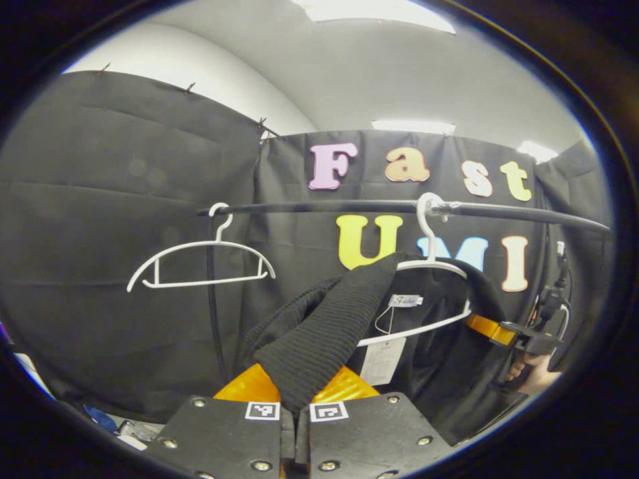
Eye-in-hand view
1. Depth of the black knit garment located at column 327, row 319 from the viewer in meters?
0.130 meters
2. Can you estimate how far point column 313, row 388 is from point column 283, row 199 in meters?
1.275 meters
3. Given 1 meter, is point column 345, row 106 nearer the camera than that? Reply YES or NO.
NO
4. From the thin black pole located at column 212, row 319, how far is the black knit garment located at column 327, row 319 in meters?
0.523 meters
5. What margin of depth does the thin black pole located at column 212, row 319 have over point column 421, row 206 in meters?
0.243 meters
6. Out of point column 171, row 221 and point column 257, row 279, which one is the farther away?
point column 257, row 279
